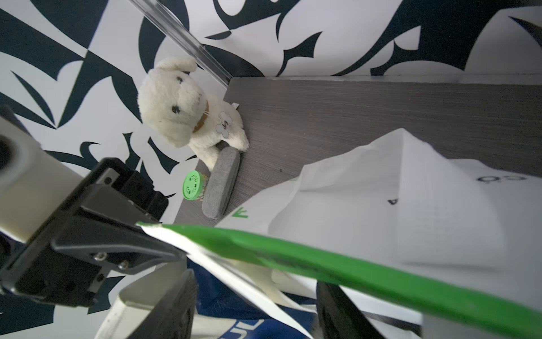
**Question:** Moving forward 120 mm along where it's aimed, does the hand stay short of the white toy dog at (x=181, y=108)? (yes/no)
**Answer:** yes

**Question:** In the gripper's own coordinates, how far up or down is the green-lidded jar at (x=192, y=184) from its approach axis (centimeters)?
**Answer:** The TCP, moving up or down in the gripper's frame to center on the green-lidded jar at (x=192, y=184), needs to go 14.2 cm down.

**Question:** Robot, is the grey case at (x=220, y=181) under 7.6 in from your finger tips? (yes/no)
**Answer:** no

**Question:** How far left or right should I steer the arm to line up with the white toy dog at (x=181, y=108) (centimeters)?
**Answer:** The arm's lateral step to align the jaws with the white toy dog at (x=181, y=108) is 14.0 cm left.

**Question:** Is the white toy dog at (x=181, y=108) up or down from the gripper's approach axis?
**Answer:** For pointing at the white toy dog at (x=181, y=108), the required vertical shift in the tool frame is up.

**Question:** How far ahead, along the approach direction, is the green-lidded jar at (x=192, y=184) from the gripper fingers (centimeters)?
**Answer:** Counting only the direction the gripper points, the green-lidded jar at (x=192, y=184) is ahead of the jaw tips by 32.9 cm.

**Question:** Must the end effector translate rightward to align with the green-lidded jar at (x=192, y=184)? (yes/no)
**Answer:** no

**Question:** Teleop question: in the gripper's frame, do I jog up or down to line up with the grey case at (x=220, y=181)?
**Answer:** In the tool frame, pointing straight at the grey case at (x=220, y=181) requires the gripper to move down.

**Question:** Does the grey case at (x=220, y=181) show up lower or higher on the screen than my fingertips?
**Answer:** The grey case at (x=220, y=181) is higher in the photo.

